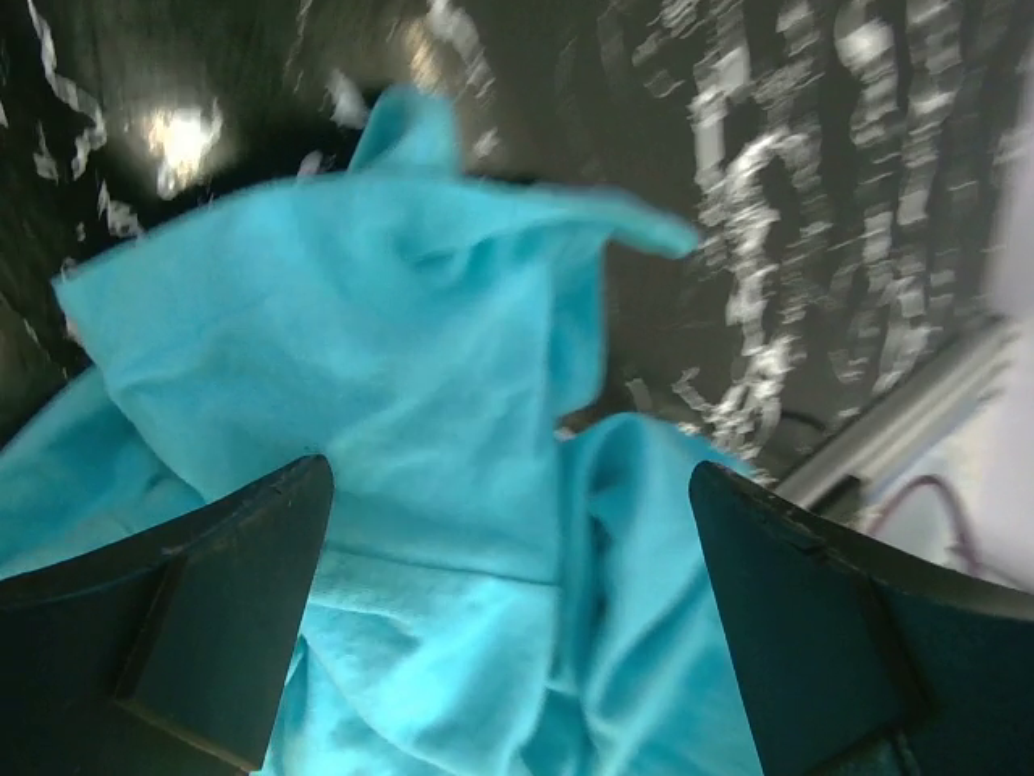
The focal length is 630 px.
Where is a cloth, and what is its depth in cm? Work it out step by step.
Location: (390, 316)
Edges: (25, 432), (677, 432)
Size in pixels = 677 - 25 = 652 px
True size ≈ 16.6 cm
Depth = focal length × true size / size in pixels = 630 × 16.6 / 652 = 16.0 cm
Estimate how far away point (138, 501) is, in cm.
15.2
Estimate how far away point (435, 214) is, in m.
0.153
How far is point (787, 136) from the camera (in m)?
0.280
